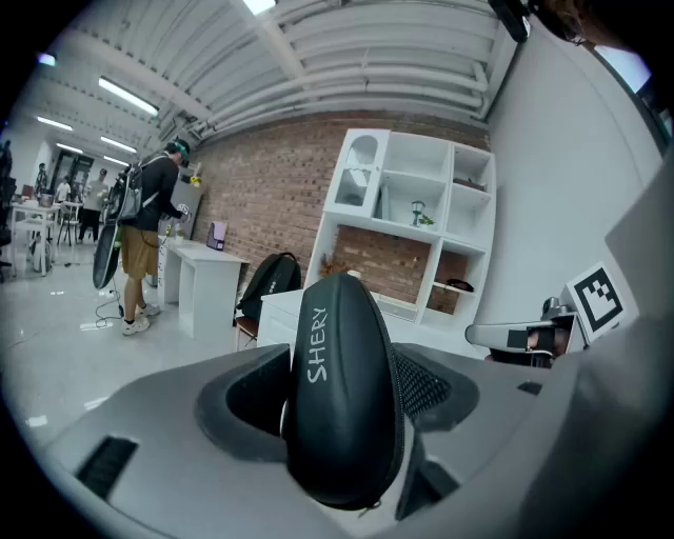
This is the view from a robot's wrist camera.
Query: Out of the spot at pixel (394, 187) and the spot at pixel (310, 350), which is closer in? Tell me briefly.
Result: The spot at pixel (310, 350).
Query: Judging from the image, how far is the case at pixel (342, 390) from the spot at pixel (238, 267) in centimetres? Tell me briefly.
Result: About 167 cm apart.
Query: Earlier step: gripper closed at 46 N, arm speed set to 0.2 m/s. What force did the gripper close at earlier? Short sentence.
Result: The gripper closed at 46 N.
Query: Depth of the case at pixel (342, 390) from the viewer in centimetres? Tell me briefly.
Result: Estimated at 6 cm.
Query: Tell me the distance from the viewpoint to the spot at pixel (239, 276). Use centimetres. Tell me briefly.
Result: Estimated at 151 cm.
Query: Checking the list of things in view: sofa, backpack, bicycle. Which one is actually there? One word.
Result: Backpack
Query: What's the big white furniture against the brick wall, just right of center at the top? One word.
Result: Shelf
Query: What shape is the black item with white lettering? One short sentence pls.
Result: It's a long rounded oval that tapers toward the top.
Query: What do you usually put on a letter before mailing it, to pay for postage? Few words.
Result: A postage stamp
